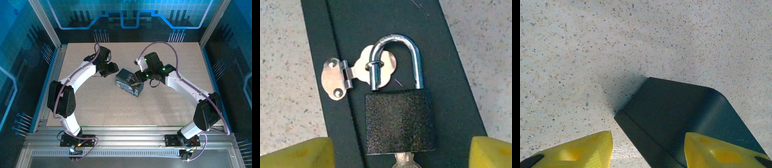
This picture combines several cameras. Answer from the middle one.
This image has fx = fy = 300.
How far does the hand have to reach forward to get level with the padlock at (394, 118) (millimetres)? 41 mm
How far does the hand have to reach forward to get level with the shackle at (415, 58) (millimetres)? 67 mm
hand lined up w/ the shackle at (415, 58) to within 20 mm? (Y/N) Y
